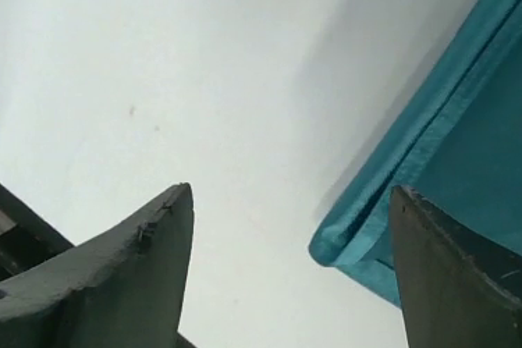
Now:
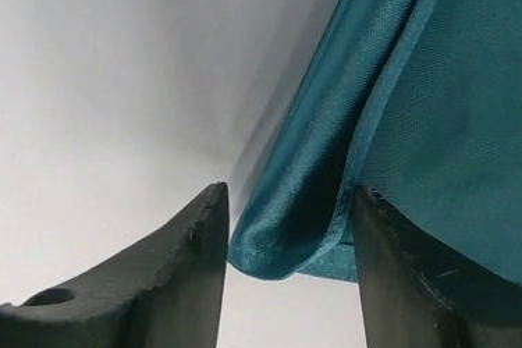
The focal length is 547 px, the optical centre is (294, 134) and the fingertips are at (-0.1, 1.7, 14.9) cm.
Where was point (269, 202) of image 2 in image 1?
[343, 213]
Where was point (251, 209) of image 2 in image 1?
[329, 215]
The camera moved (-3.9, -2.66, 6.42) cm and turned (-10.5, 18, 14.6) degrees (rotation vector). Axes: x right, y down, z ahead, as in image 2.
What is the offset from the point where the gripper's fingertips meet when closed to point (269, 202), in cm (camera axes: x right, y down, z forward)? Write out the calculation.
In image 1: (343, 213)
Lens distortion: small
With the camera's turn undone = (343, 213) rotated by (10.5, -18, -14.6) degrees = (176, 120)
Shift in x = 176 - 269 = -93 px
Pixels from centre = 176 - 294 = -118 px
Depth = (focal length * move right - pixels from centre * move ahead) / shift = (547 * (-3.9) - (-118) * 6.42) / (-93) = (-2133.3 - (-757.56)) / (-93) = -1375.74 / (-93) = 14.8 cm
Right of the camera = (x - centre x) * depth / focal length = (269 - 294) * 14.8 / 547 = -0.7 cm
Down from the camera = (y - centre y) * depth / focal length = (202 - 134) * 14.8 / 547 = 1.8 cm
From the fingertips = (right, down, depth) - fingertips = (-0.7, 1.8, 14.8) - (-0.1, 1.7, 14.9) = (-0.6, 0.1, -0.1) cm
Between the fingers? yes
